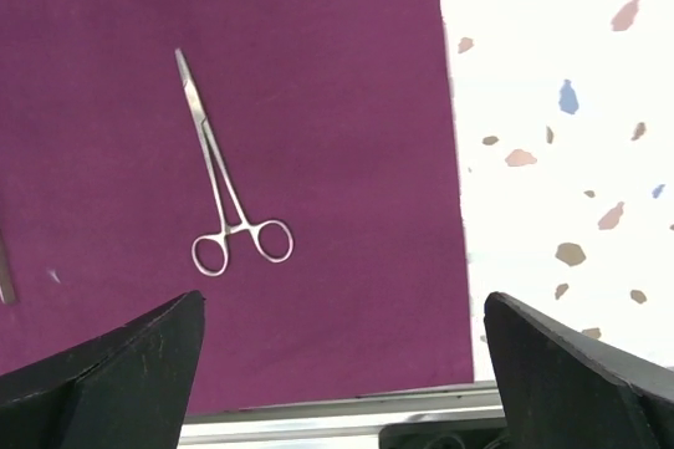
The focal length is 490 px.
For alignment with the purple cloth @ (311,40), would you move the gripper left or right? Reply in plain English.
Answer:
My answer: left.
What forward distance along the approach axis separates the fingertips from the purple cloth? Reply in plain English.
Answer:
The purple cloth: 191 mm.
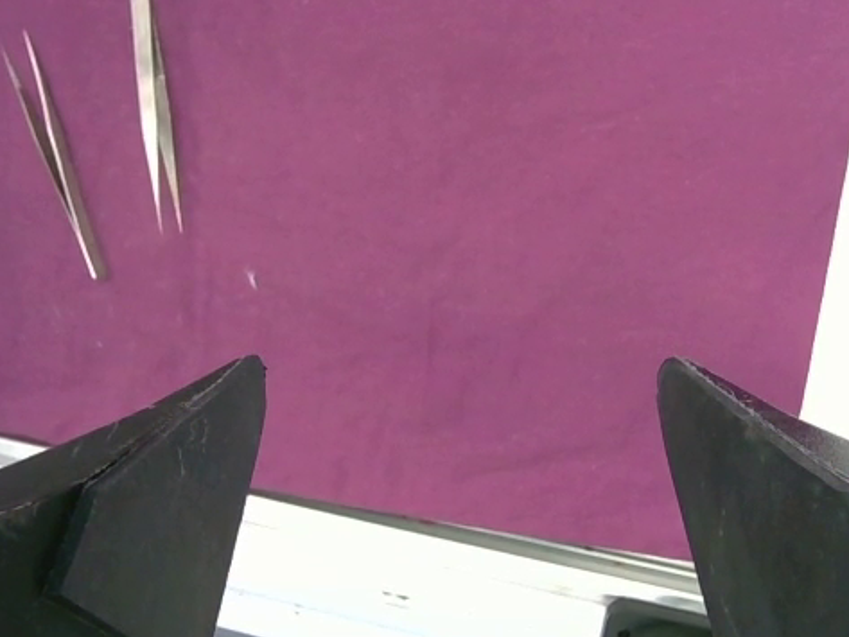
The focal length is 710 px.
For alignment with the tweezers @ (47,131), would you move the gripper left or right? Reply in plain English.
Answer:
My answer: left.
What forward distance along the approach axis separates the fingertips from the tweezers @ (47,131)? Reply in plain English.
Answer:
The tweezers @ (47,131): 216 mm.
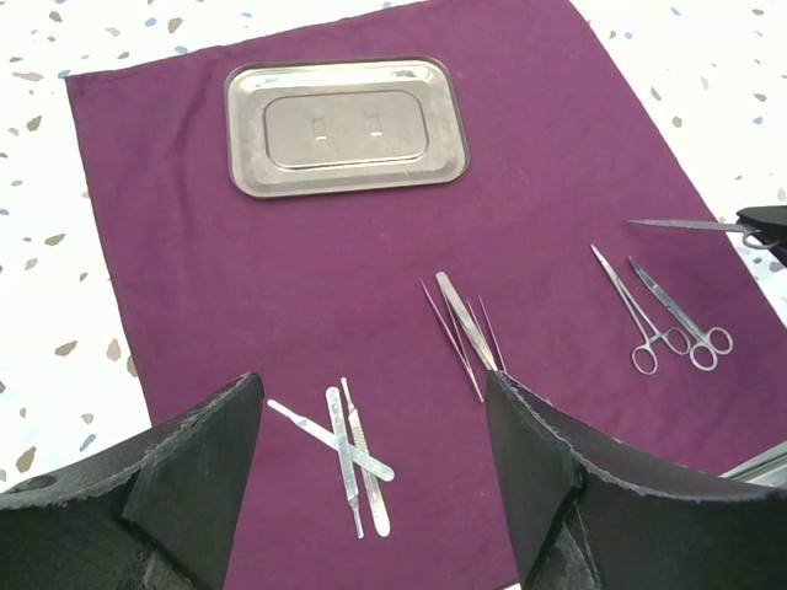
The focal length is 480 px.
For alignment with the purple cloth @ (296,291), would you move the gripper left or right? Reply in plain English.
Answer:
My answer: left.
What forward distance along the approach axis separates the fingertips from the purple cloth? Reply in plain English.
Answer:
The purple cloth: 224 mm.
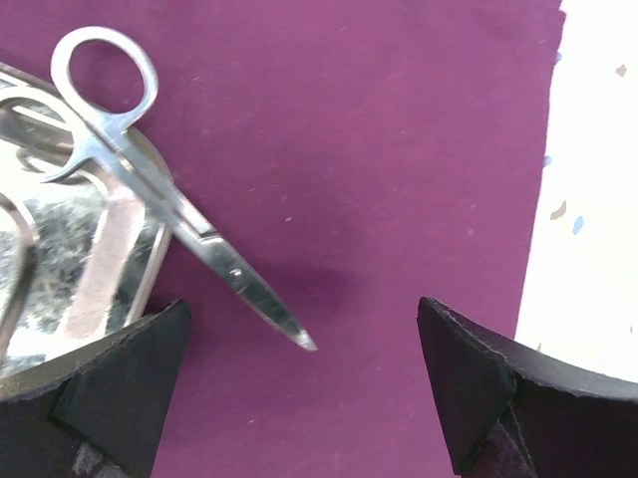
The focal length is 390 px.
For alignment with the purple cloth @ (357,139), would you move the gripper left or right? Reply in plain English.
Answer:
My answer: right.
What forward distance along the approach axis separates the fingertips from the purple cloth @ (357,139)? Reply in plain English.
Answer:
The purple cloth @ (357,139): 67 mm.
